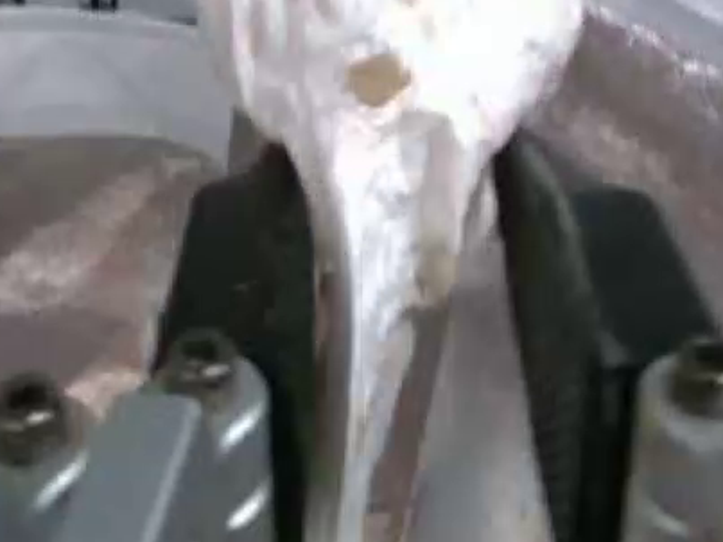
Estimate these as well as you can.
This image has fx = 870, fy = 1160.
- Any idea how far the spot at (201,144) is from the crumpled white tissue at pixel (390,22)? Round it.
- 17 cm
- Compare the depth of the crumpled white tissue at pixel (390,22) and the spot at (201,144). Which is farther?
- the spot at (201,144)
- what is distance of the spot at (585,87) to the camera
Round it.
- 29 cm
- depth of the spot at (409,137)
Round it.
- 11 cm
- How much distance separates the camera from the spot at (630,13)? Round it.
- 28 cm
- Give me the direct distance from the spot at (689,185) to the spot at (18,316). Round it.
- 21 cm
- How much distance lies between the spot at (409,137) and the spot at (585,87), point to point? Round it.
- 20 cm
